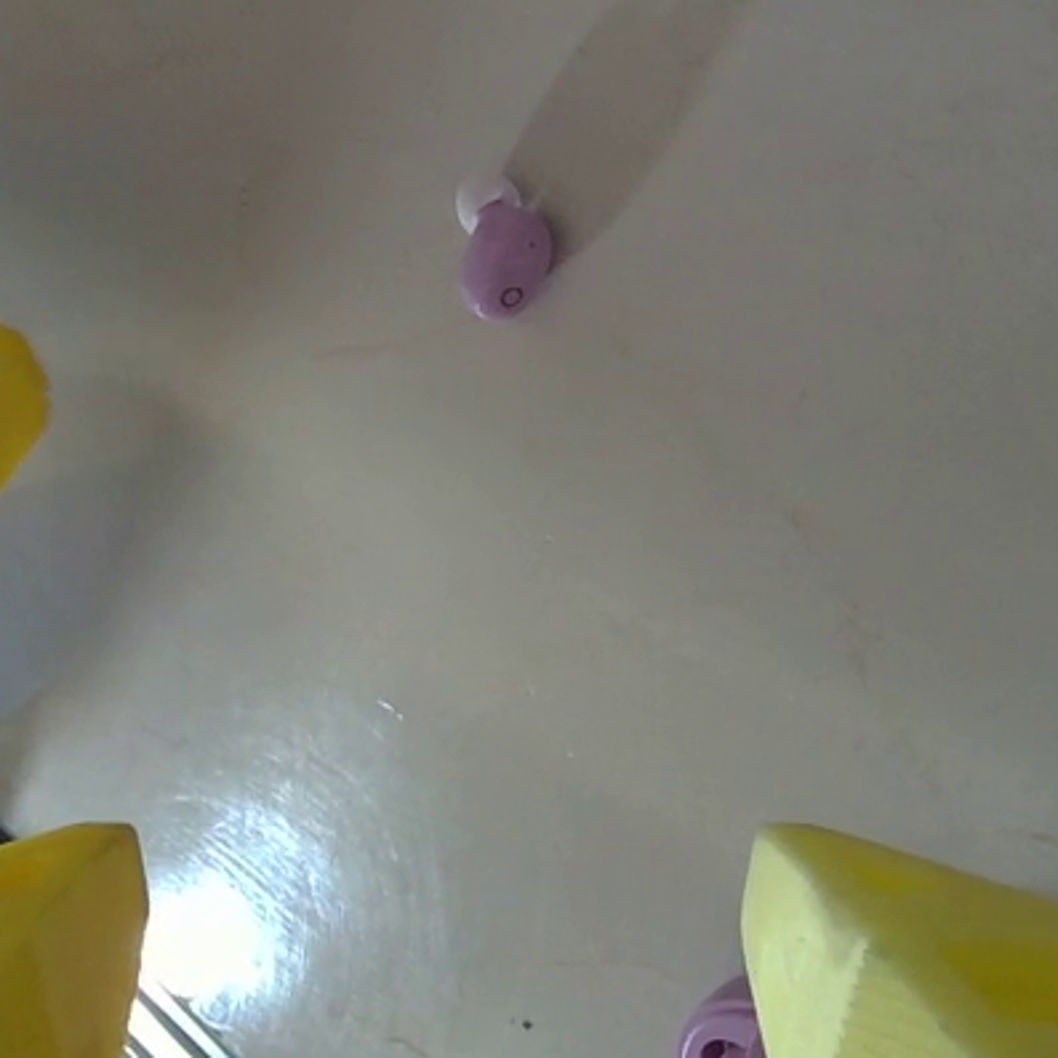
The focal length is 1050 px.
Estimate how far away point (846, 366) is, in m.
0.17
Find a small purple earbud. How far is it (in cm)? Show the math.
Pixel: (510, 249)
Opposite edges: (502, 179), (510, 315)
Apparent span = √((510 − 502)² + (315 − 179)²) = 136 px
Real span ≈ 2.6 cm
Distance from the camera = focal length × real span / apparent span = 1050 × 2.6 / 136 = 20.1 cm
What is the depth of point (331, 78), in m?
0.23
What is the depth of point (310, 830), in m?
0.29
